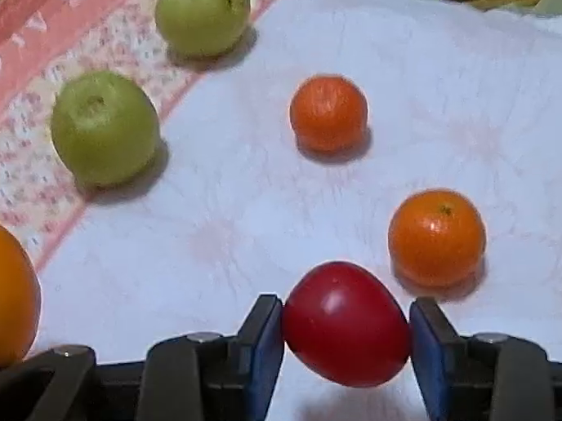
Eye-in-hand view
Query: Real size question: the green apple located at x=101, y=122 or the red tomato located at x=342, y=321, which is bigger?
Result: The green apple.
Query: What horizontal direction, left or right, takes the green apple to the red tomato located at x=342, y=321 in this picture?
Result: Right.
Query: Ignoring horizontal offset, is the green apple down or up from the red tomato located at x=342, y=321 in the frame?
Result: Up.
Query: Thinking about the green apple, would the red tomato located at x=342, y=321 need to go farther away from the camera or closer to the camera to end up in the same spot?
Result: Farther.
